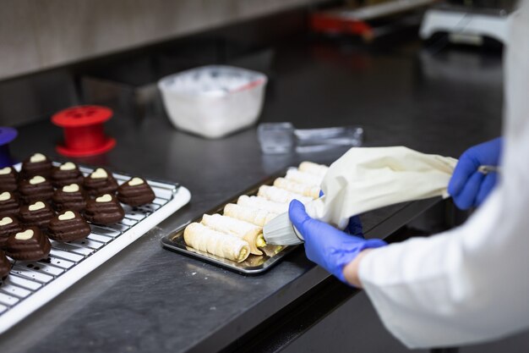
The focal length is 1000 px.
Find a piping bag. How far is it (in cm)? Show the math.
Location: (369, 187)
Endpoints: (263, 229), (454, 158)
Apparent size = √((454 - 263)² + (229 - 158)²) = 204 px
Physical size ≈ 31.2 cm
Distance = focal length · physical size / apparent size = 1000 · 31.2 / 204 = 152.9 cm
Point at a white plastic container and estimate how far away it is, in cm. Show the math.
Location: (213, 99)
Endpoints: (163, 102), (264, 96)
Apparent size = √((264 - 163)² + (102 - 96)²) = 101 px
Physical size ≈ 21.5 cm
Distance = focal length · physical size / apparent size = 1000 · 21.5 / 101 = 212.9 cm
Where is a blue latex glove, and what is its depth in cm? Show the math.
Location: (328, 241)
Endpoints: (288, 212), (354, 258)
Apparent size = √((354 - 288)² + (258 - 212)²) = 80 px
Physical size ≈ 12.0 cm
Distance = focal length · physical size / apparent size = 1000 · 12.0 / 80 = 150.0 cm
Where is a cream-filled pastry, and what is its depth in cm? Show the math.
Location: (237, 230)
Endpoints: (204, 215), (265, 243)
Apparent size = √((265 - 204)² + (243 - 215)²) = 67 px
Physical size ≈ 11.1 cm
Distance = focal length · physical size / apparent size = 1000 · 11.1 / 67 = 165.7 cm
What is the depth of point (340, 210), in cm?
153.7
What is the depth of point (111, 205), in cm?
168.8
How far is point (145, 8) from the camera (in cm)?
246.3
